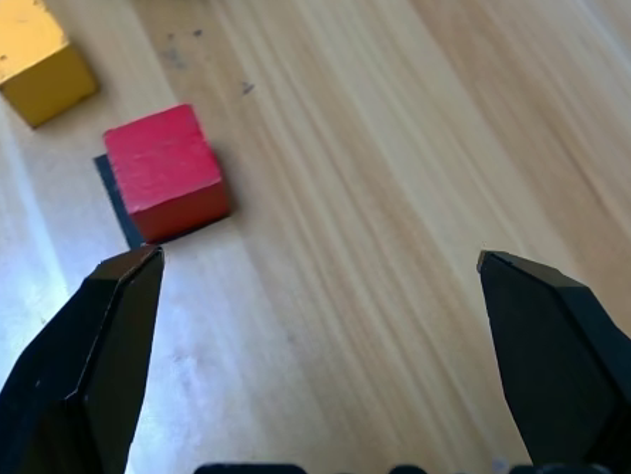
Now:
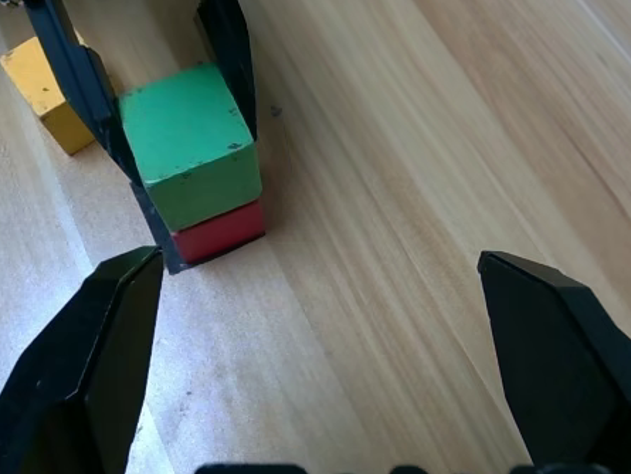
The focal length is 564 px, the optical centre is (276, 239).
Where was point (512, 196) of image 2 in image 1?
[487, 182]
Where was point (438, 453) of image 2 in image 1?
[399, 442]
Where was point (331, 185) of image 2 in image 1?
[301, 165]
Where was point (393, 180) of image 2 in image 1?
[365, 163]
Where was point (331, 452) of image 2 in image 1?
[289, 439]
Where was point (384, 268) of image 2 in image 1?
[352, 253]
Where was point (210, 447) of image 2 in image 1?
[166, 432]
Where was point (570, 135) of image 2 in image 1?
[549, 121]
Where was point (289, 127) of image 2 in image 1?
[261, 104]
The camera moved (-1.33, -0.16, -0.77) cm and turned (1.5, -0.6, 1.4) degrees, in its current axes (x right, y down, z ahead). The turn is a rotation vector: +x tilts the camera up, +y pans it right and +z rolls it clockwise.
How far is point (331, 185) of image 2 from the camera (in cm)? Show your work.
Match in image 1: (301, 165)
Lens distortion: small
Corrected for the turn = (301, 165) rotated by (-1.5, 0.6, -1.4) degrees = (305, 179)
Parallax in x = 305 - 331 = -26 px
Pixels from centre = 305 - 276 = 29 px
Depth = (focal length * move right - pixels from centre * move ahead) / parallax = (564 * (-1.33) - 29 * (-0.77)) / (-26) = (-750.12 - (-22.33)) / (-26) = -727.79 / (-26) = 28.0 cm
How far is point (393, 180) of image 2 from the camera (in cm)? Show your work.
Match in image 1: (365, 163)
Lens distortion: small
Corrected for the turn = (365, 163) rotated by (-1.5, 0.6, -1.4) degrees = (369, 176)
Parallax in x = 369 - 393 = -24 px
Pixels from centre = 369 - 276 = 93 px
Depth = (focal length * move right - pixels from centre * move ahead) / parallax = (564 * (-1.33) - 93 * (-0.77)) / (-24) = (-750.12 - (-71.61)) / (-24) = -678.51 / (-24) = 28.3 cm
